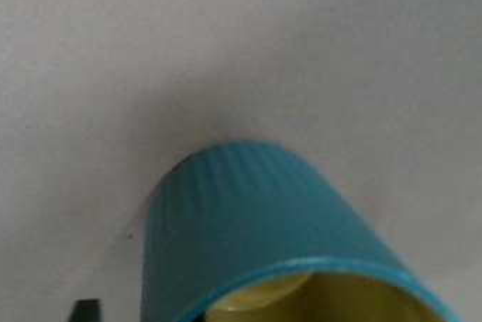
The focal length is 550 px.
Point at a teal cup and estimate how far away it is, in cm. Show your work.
Pixel: (254, 247)
Opposite edges: (142, 305), (440, 299)
Size in pixels = √((440 − 142)² + (305 − 299)²) = 298 px
Actual size ≈ 7.1 cm
Depth = focal length × actual size ÷ size in pixels = 550 × 7.1 ÷ 298 = 13.1 cm
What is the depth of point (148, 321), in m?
0.13
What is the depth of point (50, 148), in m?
0.20
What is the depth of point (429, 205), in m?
0.21
